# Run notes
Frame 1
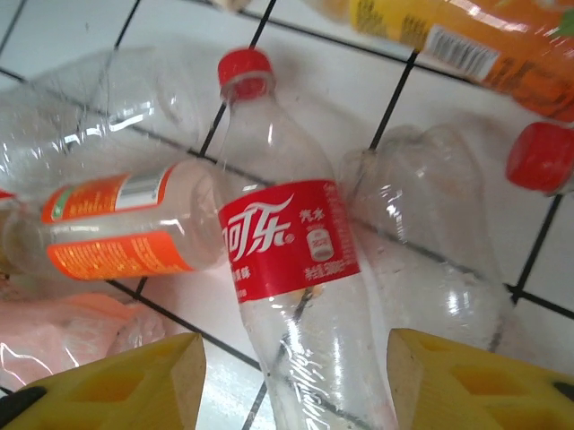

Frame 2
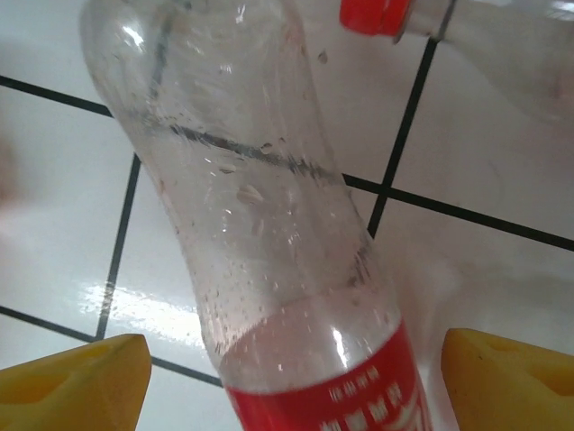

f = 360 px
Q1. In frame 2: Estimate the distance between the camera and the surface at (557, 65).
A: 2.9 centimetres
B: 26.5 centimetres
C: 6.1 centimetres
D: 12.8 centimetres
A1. D

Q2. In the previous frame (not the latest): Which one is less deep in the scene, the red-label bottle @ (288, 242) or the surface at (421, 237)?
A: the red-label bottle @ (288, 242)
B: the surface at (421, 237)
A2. A

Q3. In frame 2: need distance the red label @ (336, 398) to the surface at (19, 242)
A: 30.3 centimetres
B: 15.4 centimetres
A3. B

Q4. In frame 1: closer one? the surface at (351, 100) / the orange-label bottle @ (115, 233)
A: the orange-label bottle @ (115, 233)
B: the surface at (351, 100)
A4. A

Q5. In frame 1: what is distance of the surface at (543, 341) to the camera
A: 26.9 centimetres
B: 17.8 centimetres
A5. B

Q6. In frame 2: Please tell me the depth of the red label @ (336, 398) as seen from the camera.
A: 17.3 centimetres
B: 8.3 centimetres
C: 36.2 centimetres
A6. B

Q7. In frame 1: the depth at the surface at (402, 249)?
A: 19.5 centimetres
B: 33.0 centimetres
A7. A

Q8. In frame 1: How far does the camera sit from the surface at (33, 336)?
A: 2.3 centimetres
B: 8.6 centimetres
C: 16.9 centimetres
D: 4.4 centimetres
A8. C

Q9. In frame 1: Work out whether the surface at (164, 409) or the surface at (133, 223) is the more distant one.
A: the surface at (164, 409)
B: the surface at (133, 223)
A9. B

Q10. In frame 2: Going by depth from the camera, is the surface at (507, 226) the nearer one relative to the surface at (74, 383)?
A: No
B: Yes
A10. A

